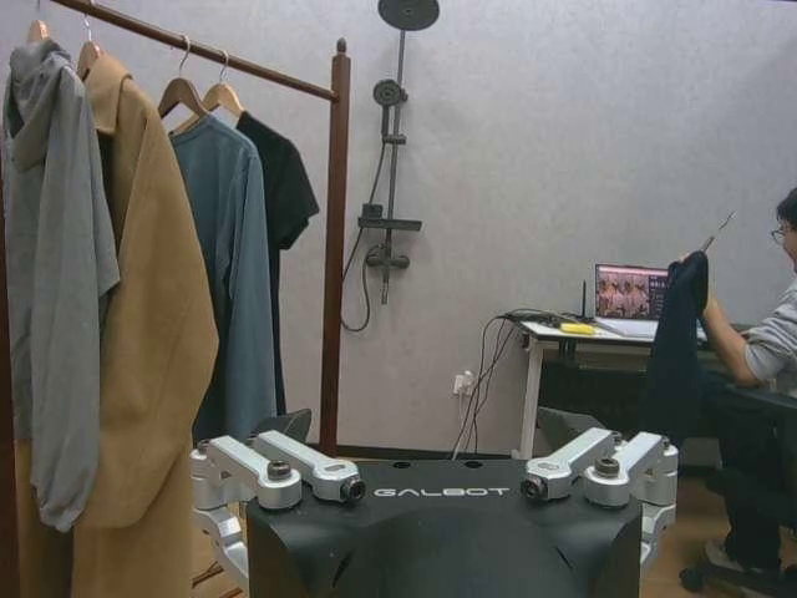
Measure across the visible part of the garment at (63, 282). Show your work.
Real span ≈ 69.4 cm
Edge pixels: (53, 41), (73, 521)
Span in the image = √((73 - 53)² + (521 - 41)²) = 480 px
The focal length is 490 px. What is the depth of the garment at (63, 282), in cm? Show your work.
Distance from the camera = focal length · real span / span in the image = 490 · 69.4 / 480 = 70.8 cm
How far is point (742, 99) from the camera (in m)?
2.127
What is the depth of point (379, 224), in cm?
207.2
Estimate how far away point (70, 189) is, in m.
0.675
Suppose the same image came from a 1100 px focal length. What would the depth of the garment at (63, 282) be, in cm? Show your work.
Distance from the camera = focal length · real span / span in the image = 1100 · 69.4 / 480 = 159.0 cm
